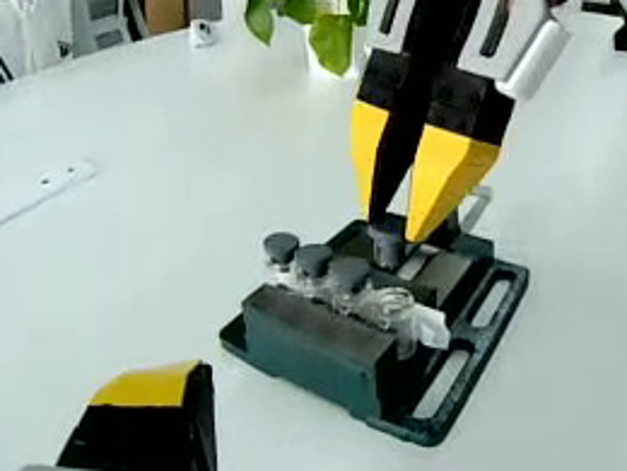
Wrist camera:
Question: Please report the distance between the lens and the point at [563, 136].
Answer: About 523 mm.

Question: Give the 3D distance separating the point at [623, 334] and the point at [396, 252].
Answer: About 162 mm.

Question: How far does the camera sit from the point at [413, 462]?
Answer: About 214 mm.

